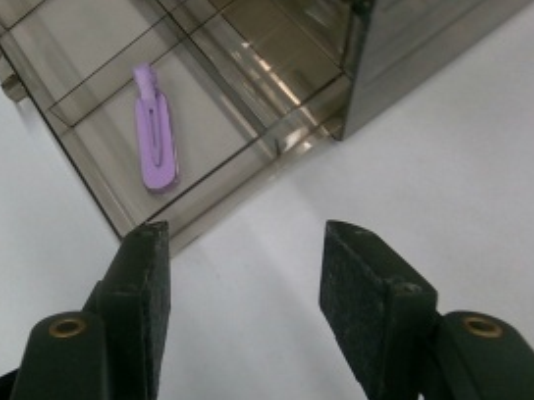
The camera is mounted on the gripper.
### Depth estimate for the purple clip at [156, 142], please. Answer in millimeters.
177

### How wide does the purple clip at [156, 142] measure? Answer in millimeters.
13

### The purple clip at [156, 142]: how long? Answer in millimeters.
55

